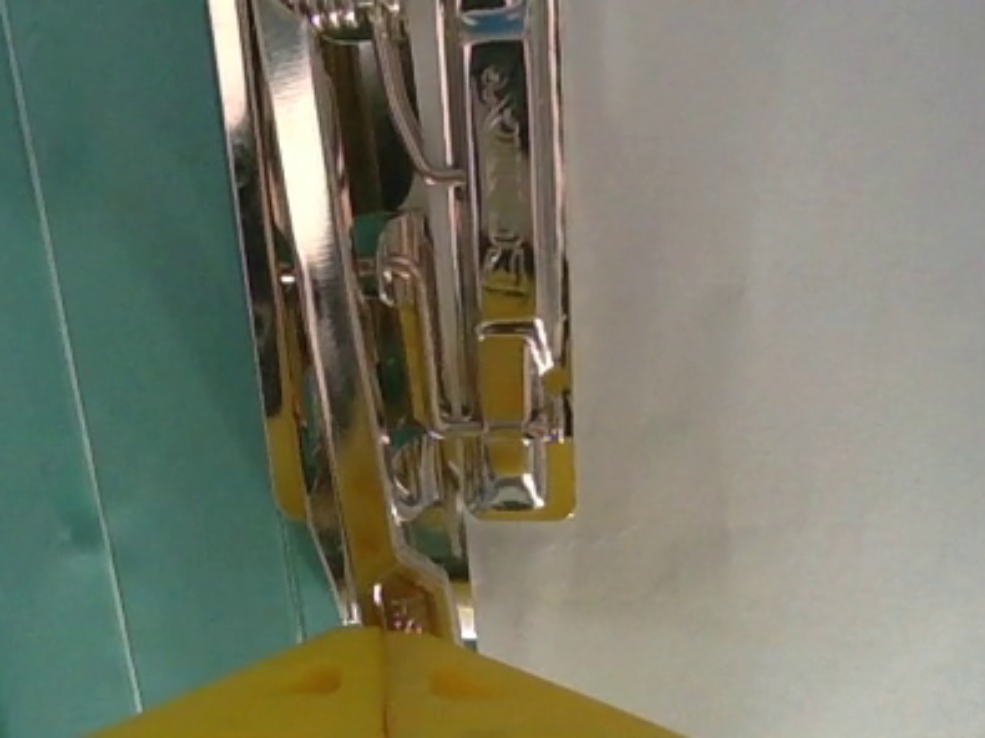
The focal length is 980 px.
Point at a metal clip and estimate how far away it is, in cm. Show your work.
Pixel: (402, 235)
Endpoints: (237, 187), (559, 175)
Span in pixels = √((559 − 237)² + (187 − 175)²) = 322 px
Actual span ≈ 2.7 cm
Depth = focal length × actual span / span in pixels = 980 × 2.7 / 322 = 8.2 cm
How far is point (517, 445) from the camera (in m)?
0.090
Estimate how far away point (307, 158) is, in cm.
8.0
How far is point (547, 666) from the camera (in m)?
0.104
